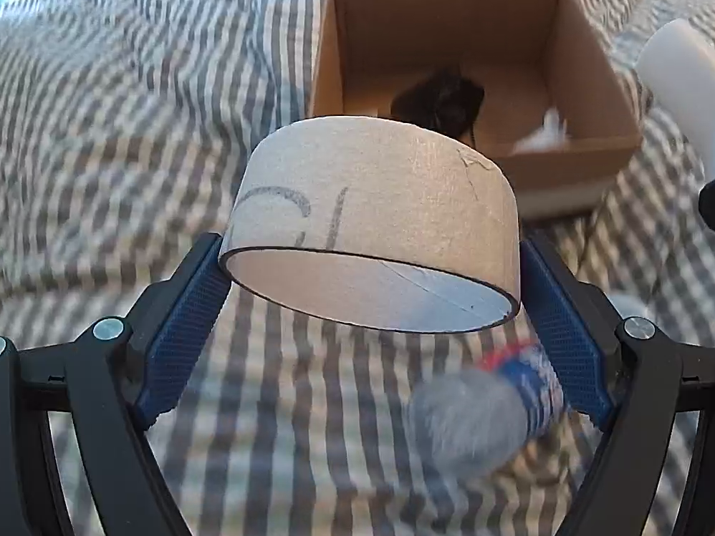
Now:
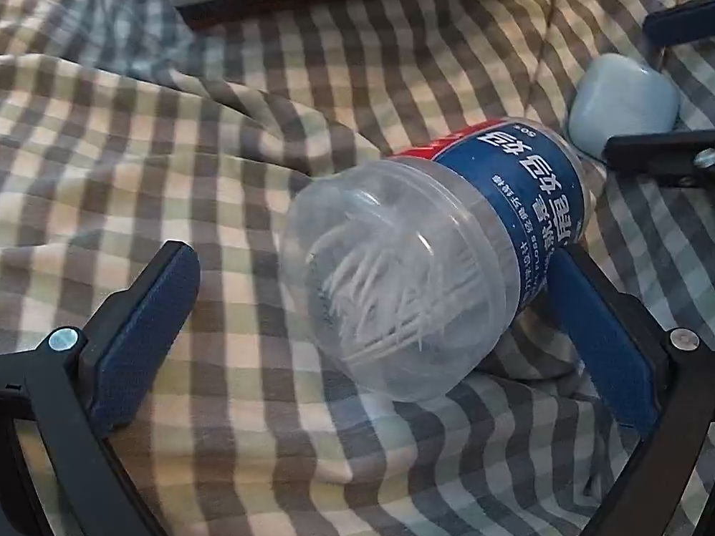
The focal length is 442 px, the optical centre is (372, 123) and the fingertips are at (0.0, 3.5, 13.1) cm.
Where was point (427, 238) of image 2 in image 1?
[482, 404]
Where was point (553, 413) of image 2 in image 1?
[542, 500]
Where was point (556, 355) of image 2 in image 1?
[549, 469]
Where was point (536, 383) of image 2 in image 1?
[534, 484]
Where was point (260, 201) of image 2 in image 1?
[391, 372]
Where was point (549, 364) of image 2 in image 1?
[543, 474]
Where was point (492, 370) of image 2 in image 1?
[510, 474]
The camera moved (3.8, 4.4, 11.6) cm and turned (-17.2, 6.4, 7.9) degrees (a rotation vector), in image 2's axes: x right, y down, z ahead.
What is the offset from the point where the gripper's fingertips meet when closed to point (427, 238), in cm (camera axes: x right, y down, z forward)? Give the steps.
Same point in image 1: (482, 404)
Lens distortion: too large to triangulate
Estimated depth ≈ 9.6 cm
Right of the camera = (x - centre x) · depth / focal length = (427 - 372) · 9.6 / 442 = 1.2 cm
Down from the camera = (y - centre y) · depth / focal length = (238 - 123) · 9.6 / 442 = 2.5 cm
Offset = (right, down, depth) - fingertips = (1.2, 2.5, 9.6) - (0.0, 3.5, 13.1) = (1.2, -1.0, -3.5) cm
Would closing now pinch that exact spot? no
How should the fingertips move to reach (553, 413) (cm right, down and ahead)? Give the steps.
Same point in image 1: (542, 500)
Lens distortion: too large to triangulate
Estimated depth ≈ 11.3 cm
Right of the camera ≈ 5.9 cm
Down from the camera ≈ 9.5 cm
Offset = (right, down, depth) - fingertips = (5.9, 9.5, 11.3) - (0.0, 3.5, 13.1) = (5.9, 6.0, -1.8) cm
Would closing now pinch that exact spot? no
